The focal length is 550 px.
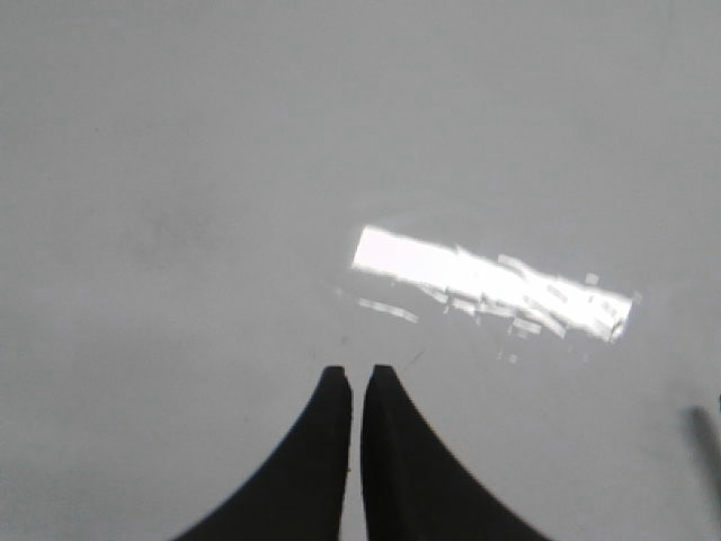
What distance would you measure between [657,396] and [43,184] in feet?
1.02

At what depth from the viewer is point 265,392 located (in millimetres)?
242

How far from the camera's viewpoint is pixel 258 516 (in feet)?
0.21

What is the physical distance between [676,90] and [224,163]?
0.28m

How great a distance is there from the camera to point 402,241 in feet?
0.92

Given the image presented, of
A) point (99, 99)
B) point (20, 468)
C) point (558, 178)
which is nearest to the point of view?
point (20, 468)

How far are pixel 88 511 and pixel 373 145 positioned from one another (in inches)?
8.12

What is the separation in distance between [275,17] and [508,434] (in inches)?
9.70

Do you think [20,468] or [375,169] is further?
[375,169]

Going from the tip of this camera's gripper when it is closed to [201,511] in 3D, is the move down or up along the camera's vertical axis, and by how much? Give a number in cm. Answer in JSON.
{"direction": "down", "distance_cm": 7.2}

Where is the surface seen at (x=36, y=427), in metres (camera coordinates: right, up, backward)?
(-0.129, -0.071, -0.222)

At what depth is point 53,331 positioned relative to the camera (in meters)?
0.23

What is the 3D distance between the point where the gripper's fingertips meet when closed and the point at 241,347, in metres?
0.14

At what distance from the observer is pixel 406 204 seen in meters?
0.29

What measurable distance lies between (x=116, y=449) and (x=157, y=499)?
0.085 ft

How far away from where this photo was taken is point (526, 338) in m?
0.28

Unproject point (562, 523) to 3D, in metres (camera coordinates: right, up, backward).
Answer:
(0.090, -0.123, -0.251)

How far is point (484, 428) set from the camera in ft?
0.84

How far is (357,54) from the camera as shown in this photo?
1.015 feet

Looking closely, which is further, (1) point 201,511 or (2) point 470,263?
(2) point 470,263

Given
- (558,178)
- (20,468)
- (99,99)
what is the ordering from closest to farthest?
1. (20,468)
2. (99,99)
3. (558,178)

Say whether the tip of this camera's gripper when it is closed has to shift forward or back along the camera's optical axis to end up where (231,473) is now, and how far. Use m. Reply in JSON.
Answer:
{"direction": "forward", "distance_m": 0.114}

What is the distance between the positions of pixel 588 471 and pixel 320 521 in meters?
0.24

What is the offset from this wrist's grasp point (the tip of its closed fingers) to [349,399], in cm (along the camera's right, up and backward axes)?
(-0.2, 0.6, 1.8)

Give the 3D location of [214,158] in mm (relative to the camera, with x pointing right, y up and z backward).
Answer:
(-72, 44, -273)

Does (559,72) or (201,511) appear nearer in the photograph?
(201,511)

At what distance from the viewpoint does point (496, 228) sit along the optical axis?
292mm
